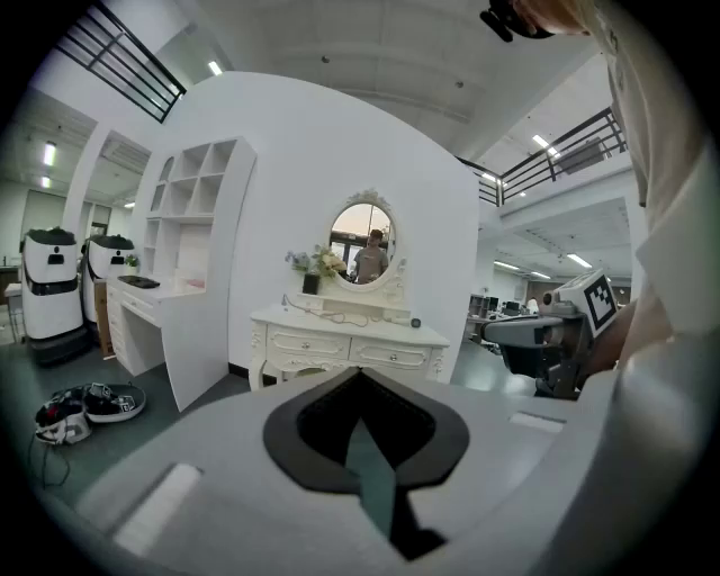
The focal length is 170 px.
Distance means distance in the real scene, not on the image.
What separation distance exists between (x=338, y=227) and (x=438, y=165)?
100.8 centimetres

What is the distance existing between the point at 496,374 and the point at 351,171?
294.9 centimetres

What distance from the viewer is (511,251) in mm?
3932

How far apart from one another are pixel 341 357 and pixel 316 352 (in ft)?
0.40

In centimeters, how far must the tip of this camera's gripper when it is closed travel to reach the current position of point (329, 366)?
77.9

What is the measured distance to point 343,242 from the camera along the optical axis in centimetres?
119.2

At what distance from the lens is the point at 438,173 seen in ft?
3.88

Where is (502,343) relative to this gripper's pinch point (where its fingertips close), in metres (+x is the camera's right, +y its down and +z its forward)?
(0.169, 0.019, 0.062)

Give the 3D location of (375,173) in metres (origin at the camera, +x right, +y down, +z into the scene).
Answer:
(0.103, -0.854, 1.149)

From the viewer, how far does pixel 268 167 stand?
44.49 inches

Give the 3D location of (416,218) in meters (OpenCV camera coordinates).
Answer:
(0.412, -0.503, 1.185)

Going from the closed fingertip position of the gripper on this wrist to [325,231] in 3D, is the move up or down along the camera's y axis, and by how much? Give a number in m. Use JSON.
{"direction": "up", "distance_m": 0.435}

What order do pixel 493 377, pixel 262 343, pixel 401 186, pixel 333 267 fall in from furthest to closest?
pixel 493 377 > pixel 401 186 > pixel 333 267 > pixel 262 343

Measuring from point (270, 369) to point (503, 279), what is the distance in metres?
5.85

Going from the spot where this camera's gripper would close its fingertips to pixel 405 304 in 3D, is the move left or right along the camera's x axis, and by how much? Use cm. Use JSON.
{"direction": "right", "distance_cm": 31.5}

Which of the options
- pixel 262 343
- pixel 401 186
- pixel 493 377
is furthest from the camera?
pixel 493 377

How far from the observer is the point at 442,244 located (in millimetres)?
1218

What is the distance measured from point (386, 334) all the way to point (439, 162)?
1.45 meters

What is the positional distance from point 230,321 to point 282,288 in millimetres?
596

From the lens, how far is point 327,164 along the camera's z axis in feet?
3.72

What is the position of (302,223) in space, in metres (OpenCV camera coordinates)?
(-0.438, -0.463, 1.169)

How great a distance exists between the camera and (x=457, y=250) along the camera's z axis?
123.7 centimetres

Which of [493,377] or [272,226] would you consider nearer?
[272,226]

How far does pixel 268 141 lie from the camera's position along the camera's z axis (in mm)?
1108

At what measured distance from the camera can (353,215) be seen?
1.18 meters

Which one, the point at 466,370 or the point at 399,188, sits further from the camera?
the point at 466,370

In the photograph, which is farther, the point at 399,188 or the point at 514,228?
the point at 514,228
